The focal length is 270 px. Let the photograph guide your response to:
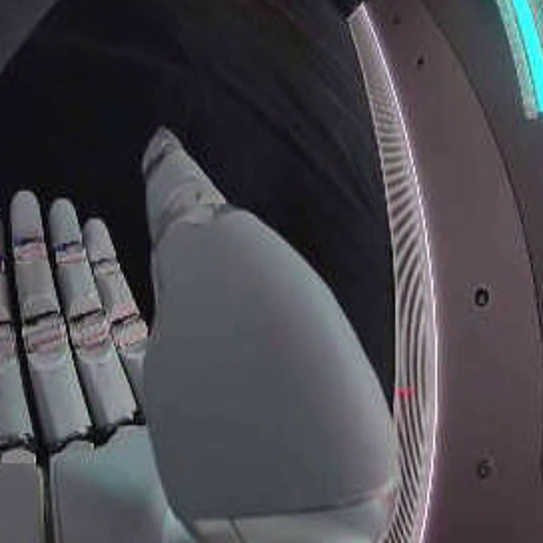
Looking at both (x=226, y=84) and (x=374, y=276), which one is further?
(x=374, y=276)

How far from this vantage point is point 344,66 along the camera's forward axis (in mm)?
1821

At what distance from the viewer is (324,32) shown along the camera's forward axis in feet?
5.72

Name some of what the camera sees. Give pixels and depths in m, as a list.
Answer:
- dark bench (214, 46): 0.936 m

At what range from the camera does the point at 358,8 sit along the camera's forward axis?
2200mm

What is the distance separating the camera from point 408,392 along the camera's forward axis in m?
1.47

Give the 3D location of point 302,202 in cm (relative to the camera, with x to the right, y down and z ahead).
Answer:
(13.3, -22.5, 112.6)

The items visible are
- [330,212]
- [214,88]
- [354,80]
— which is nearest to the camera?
[214,88]

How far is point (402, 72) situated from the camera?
1.83m

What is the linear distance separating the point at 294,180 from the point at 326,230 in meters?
0.23

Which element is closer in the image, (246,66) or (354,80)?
(246,66)

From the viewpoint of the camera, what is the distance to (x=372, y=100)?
2026 mm

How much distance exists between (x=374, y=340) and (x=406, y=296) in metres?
0.40

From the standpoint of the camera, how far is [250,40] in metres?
1.10

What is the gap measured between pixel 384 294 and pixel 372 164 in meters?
0.69

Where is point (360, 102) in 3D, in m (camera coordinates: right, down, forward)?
(0.706, -0.966, 1.858)

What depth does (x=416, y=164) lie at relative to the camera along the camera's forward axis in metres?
1.71

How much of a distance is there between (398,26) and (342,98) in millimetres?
978
